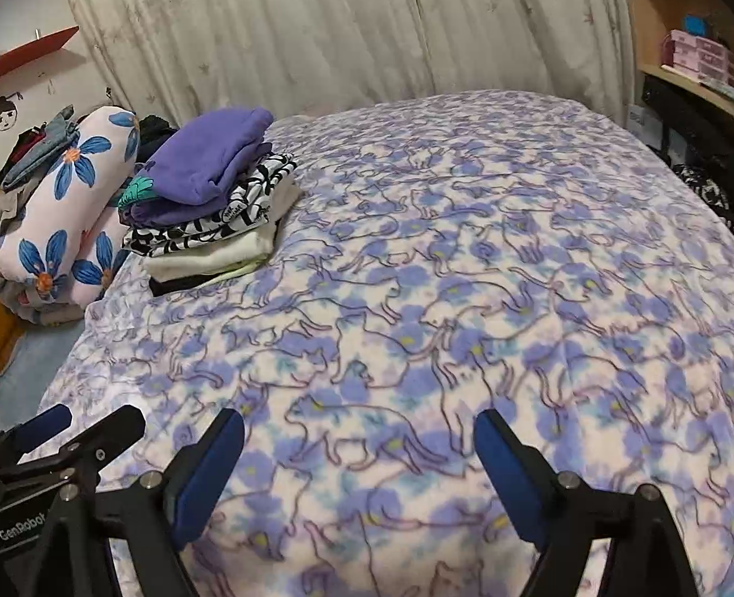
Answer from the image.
### Looking at this photo, what's the depth of point column 480, row 519? No need to be exact.
About 20 centimeters

### How far from point column 418, row 137 is point column 284, row 67? No need to be exact.
About 85 centimeters

### Which sits in front relative to the camera, point column 284, row 67 or point column 213, row 118?
Point column 213, row 118

### Point column 501, row 339 is how far from the camera? No need to be exact.
About 33 centimeters

### distance from camera to point column 283, row 417? No need to be exact.
About 31 centimeters

### How far into the scene is point column 290, row 495, counting from the camera? No need to be exact.
About 25 centimeters

### What's the depth of point column 418, row 137 in this frame? No need to be exact.
About 74 centimeters

### Distance, point column 290, row 495 to point column 480, row 519? No need to be exact.
About 17 centimeters

